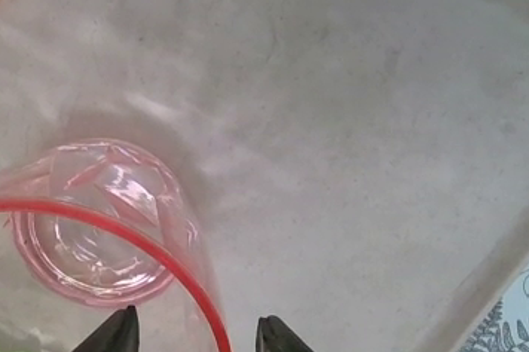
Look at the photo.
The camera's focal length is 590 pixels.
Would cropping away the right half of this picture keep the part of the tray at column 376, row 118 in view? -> No.
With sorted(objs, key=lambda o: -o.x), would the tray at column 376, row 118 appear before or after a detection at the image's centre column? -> Before.
